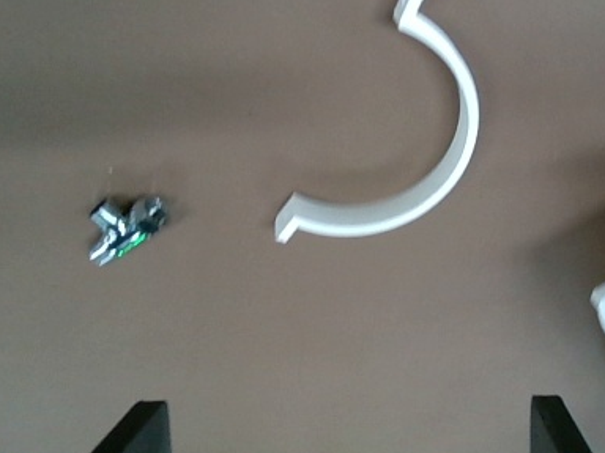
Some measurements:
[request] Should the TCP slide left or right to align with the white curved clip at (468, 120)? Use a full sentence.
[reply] The lateral correction needed for the white curved clip at (468, 120) is to the right.
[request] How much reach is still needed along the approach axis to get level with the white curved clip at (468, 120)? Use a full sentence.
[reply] Projected onto the approach axis, the distance from the fingertips to the white curved clip at (468, 120) comes to 24.5cm.
